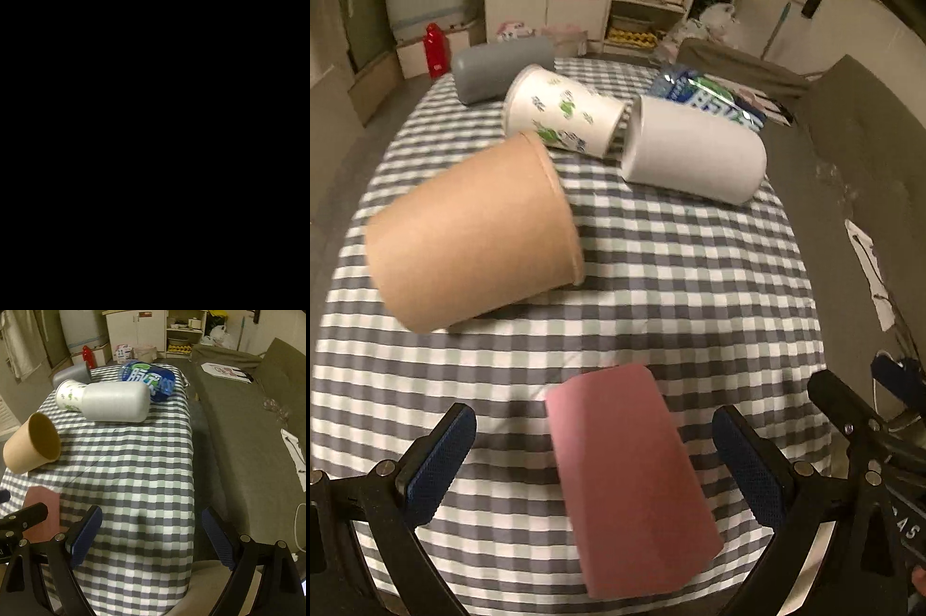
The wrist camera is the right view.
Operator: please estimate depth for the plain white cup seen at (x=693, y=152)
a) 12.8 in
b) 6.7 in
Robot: b)
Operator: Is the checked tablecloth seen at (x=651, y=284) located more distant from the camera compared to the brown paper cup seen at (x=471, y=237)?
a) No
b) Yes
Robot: b)
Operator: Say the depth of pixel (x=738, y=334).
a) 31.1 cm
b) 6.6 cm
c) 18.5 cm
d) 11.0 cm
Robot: c)
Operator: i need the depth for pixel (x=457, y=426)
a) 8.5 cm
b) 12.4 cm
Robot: a)
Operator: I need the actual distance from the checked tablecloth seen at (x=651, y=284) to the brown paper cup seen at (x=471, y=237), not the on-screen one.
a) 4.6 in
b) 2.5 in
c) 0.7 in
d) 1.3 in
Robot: a)
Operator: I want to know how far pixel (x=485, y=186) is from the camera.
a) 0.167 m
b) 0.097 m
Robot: b)
